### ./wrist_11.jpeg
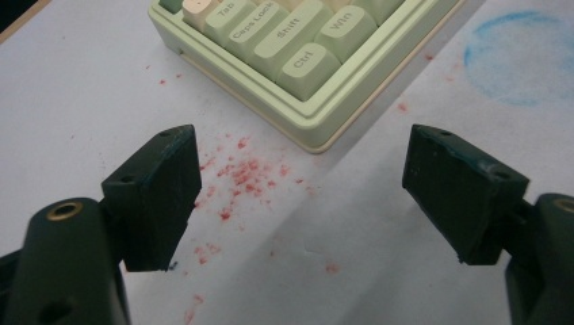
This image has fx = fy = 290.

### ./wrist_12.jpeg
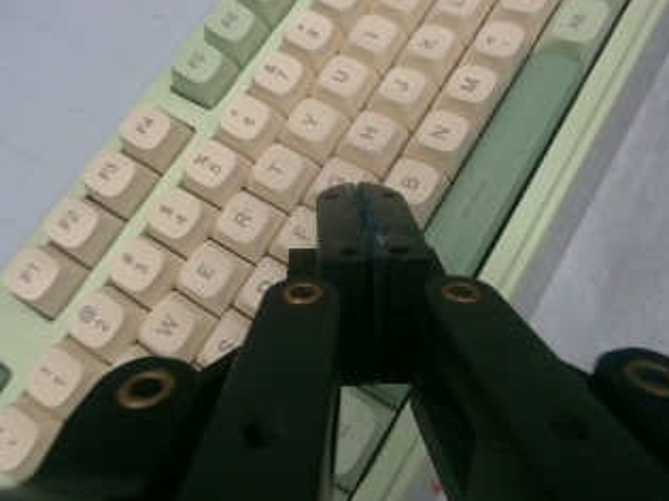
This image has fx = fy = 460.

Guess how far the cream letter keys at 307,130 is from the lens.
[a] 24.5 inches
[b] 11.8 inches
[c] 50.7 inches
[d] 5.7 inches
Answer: d
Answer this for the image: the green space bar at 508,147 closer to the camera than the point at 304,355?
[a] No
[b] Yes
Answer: a
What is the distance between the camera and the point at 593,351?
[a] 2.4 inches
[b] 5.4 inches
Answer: b
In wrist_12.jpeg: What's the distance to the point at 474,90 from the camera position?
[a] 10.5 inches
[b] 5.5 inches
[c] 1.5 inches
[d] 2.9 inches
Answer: b
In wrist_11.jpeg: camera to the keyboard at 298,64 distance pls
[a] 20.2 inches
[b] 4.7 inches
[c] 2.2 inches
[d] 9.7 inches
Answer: b
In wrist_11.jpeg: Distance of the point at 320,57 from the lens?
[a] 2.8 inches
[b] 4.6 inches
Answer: b
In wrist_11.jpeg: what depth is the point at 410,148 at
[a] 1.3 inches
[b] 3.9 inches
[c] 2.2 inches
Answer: b
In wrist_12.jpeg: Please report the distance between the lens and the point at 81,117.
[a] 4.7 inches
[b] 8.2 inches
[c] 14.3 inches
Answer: b
